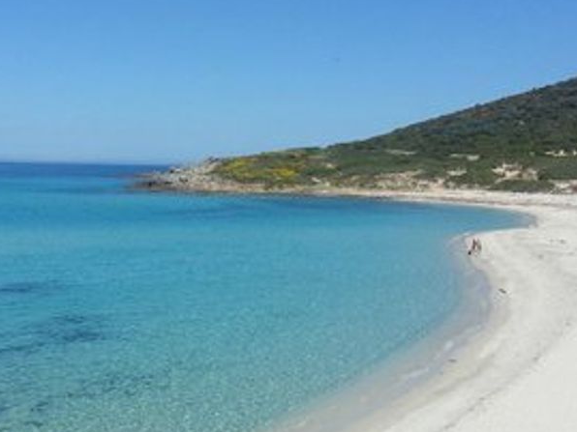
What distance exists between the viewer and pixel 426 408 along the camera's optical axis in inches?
546

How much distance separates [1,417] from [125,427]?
7.00 feet

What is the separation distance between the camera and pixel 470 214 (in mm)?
59350

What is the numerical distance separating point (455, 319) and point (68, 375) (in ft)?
33.7

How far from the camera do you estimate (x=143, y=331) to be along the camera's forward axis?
2050 centimetres

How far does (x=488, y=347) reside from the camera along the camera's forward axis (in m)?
18.1

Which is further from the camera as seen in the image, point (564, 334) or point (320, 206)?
point (320, 206)

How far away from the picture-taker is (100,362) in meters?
17.3

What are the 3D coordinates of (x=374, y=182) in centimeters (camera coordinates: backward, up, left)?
(-8014, 310, -799)

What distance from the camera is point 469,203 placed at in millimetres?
67105

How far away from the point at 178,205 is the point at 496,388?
190 feet

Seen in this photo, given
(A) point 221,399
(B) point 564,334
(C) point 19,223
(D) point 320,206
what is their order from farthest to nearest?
(D) point 320,206 → (C) point 19,223 → (B) point 564,334 → (A) point 221,399

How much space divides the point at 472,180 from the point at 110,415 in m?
64.5

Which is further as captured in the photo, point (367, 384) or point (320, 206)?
point (320, 206)

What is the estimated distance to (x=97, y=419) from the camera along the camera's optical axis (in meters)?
13.5

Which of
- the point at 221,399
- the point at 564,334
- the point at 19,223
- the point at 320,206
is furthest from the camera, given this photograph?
the point at 320,206

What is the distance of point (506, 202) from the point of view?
6393cm

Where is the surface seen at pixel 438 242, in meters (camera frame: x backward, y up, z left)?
(-41.32, -1.31, -7.21)

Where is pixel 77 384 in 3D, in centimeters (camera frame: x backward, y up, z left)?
(-1562, -319, 398)

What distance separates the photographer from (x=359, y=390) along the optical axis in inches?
603

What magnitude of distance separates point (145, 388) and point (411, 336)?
7.16 m

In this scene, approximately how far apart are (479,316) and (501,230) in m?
24.0
